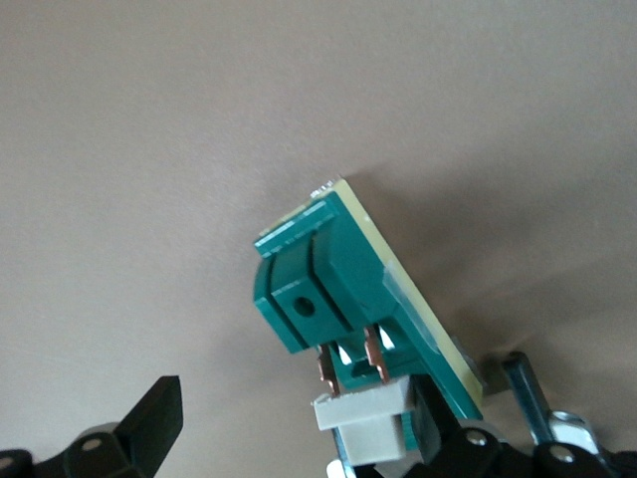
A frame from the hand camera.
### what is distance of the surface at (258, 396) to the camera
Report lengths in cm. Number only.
23.5

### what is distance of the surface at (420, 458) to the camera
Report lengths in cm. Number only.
20.5

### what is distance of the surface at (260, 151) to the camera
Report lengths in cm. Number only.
17.5

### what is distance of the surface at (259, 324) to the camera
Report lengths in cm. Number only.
21.3

